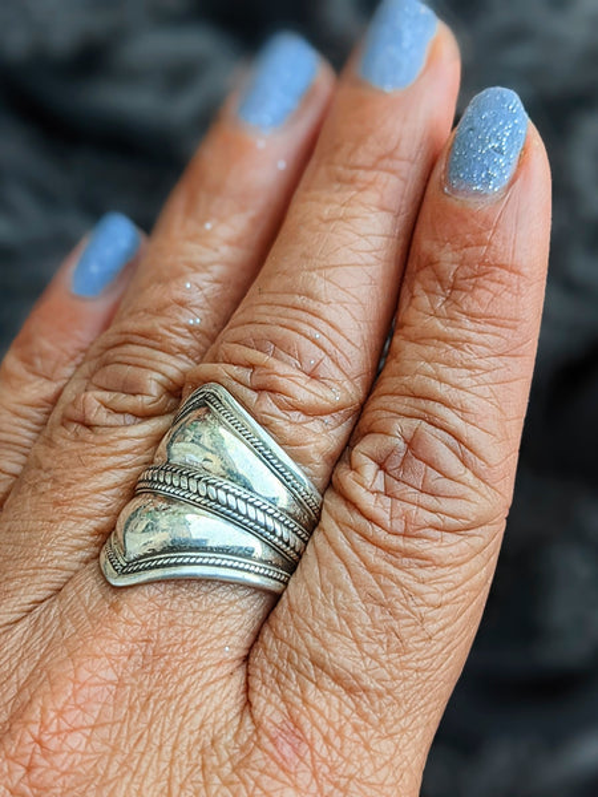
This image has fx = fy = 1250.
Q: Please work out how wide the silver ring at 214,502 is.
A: 0.8 in
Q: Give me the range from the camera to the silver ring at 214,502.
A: 5.3 in
